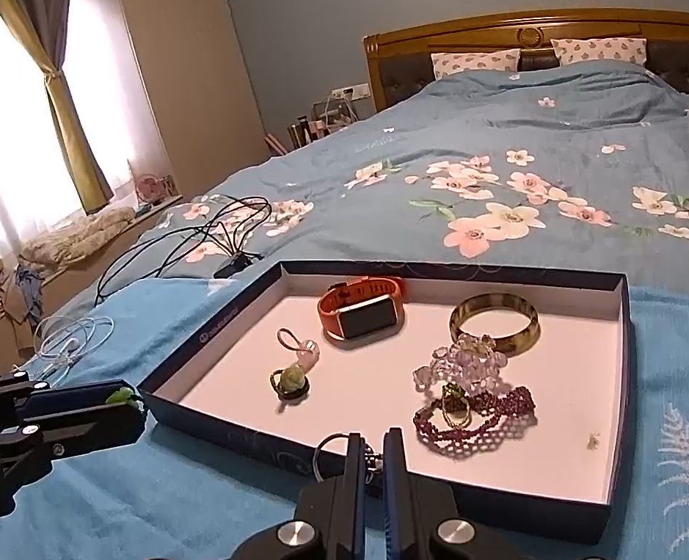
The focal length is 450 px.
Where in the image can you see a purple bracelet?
(474, 412)

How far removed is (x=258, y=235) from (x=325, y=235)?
328mm

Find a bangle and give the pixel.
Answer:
[494, 321]

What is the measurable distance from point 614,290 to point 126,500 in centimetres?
35.2

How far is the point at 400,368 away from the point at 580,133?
42.93 inches

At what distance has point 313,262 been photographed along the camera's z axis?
1.328 ft

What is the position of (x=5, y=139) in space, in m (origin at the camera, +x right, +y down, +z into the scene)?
(-1.862, -0.841, 1.880)

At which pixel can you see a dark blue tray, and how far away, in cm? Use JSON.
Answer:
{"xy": [613, 489], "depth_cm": 13.7}

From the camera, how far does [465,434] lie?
0.22m

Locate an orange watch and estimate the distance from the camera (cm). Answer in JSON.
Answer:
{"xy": [362, 309], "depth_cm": 32.2}

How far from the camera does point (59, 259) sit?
75.39 inches

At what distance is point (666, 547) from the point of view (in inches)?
5.06

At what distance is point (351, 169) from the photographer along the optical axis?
1094mm

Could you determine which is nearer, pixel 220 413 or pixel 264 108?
pixel 220 413

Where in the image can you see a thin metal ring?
(330,456)

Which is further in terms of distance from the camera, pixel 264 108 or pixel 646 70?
pixel 264 108

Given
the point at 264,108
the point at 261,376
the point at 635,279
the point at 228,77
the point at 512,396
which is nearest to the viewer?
the point at 512,396

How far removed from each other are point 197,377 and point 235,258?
1.552 feet

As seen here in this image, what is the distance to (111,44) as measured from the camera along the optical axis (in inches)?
85.78

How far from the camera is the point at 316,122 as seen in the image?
256.1cm

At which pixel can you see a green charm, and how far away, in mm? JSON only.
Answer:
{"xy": [290, 382], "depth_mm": 285}

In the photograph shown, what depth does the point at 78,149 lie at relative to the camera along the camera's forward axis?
2203mm

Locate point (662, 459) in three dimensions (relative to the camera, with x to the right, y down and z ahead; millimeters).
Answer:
(157, 84, 168)
